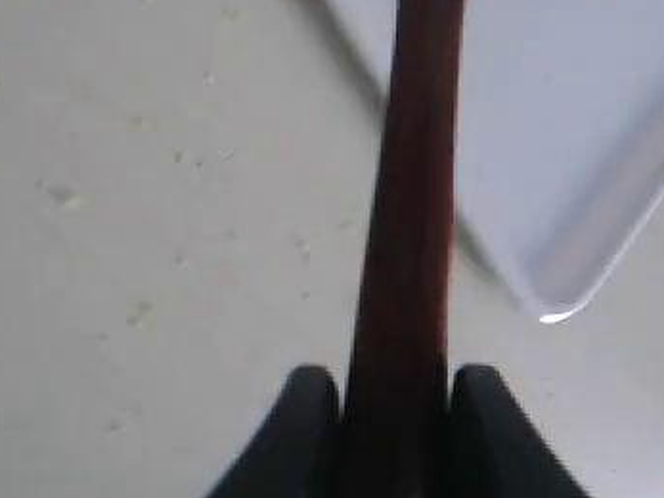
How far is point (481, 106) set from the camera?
31.2 centimetres

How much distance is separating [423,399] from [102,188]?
0.514ft

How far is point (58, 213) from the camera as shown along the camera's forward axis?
23.7 centimetres

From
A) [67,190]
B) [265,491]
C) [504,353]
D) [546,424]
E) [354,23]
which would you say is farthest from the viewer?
[546,424]

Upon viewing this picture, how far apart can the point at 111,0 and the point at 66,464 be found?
0.387 ft

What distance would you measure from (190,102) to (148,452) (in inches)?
3.76

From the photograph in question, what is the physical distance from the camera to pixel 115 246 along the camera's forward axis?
24.8 cm

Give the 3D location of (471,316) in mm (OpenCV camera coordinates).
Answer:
(49, 24, 332)

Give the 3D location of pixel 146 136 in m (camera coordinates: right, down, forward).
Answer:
(-0.048, -0.029, 0.247)

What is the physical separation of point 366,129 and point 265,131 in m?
0.036

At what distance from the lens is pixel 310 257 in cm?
28.5

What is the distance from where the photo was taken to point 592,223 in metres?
0.358

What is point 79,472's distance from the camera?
255 millimetres

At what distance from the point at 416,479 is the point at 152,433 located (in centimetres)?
17.3

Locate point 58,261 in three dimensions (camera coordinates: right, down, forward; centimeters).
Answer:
(-6.7, 0.3, 24.0)

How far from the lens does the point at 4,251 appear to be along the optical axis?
9.13 inches

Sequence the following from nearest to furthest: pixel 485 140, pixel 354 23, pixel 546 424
pixel 354 23 → pixel 485 140 → pixel 546 424

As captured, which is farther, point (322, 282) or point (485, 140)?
point (485, 140)

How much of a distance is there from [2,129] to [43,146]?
0.010 metres

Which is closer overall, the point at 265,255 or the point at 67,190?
the point at 67,190

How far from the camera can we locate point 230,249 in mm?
268

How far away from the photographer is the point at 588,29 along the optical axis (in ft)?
1.102

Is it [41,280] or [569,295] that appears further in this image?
[569,295]
